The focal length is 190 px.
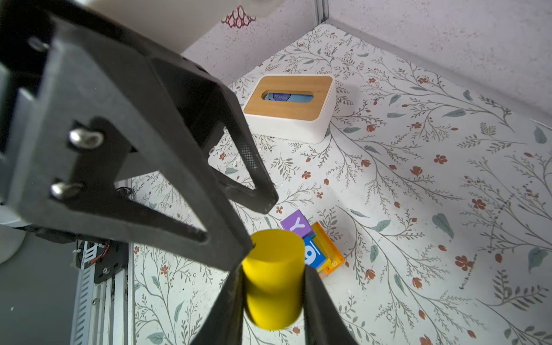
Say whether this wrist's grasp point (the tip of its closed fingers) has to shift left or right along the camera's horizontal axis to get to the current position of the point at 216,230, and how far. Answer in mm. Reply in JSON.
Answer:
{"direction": "left", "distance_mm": 20}

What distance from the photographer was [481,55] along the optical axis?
348 mm

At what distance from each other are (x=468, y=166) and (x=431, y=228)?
113 millimetres

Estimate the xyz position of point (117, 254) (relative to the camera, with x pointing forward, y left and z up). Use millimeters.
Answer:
(393, 322, -167)

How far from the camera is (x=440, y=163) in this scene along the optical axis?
302mm

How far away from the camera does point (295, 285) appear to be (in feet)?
0.270

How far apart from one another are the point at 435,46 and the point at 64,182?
0.588 m

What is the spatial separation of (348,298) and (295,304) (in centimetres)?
22.1

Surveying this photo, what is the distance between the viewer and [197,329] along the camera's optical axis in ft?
0.962

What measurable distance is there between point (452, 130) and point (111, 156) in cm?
44.0

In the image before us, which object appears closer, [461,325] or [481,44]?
[461,325]

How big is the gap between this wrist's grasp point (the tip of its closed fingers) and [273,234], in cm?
2.0

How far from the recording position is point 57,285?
1.349 ft

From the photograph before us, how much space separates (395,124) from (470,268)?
0.229 metres

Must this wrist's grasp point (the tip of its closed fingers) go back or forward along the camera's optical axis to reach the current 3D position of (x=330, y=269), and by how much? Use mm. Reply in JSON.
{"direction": "forward", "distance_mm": 146}

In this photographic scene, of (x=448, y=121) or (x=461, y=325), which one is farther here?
(x=448, y=121)

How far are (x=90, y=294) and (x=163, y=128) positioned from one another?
0.516 meters

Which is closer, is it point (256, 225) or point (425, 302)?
point (425, 302)

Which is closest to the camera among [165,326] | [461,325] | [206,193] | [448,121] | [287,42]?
[206,193]

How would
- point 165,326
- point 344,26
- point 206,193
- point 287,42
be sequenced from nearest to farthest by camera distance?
point 206,193, point 165,326, point 344,26, point 287,42

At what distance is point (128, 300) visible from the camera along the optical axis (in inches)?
13.70

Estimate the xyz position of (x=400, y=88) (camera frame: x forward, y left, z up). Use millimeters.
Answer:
(394, -257, 151)

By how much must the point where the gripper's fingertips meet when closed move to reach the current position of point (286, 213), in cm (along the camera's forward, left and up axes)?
(24.5, -2.2, -2.5)

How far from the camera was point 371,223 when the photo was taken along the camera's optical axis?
11.45 inches

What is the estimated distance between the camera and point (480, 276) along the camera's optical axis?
229mm

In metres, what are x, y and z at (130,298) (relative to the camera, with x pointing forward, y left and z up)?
(0.349, 0.262, -0.223)

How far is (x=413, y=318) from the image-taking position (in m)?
0.228
